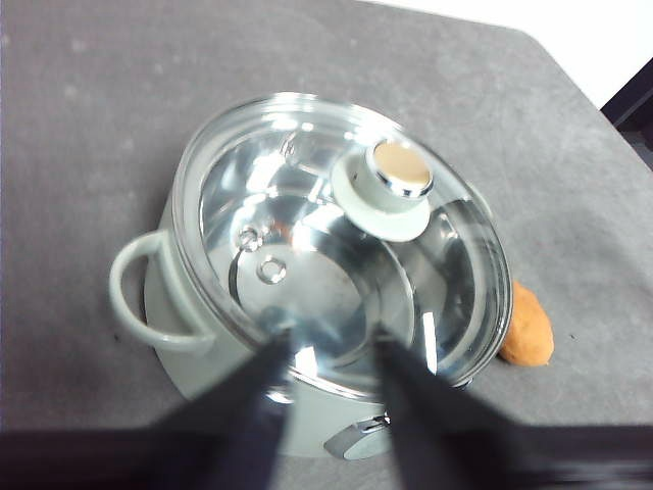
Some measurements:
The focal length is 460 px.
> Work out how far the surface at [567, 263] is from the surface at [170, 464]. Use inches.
26.0 in
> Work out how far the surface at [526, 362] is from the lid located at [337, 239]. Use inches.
8.9 in
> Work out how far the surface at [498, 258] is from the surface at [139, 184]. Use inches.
12.7 in
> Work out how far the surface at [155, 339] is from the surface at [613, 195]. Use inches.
31.4 in
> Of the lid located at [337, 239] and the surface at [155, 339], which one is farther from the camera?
The lid located at [337, 239]
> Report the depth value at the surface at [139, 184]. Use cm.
43.2 cm
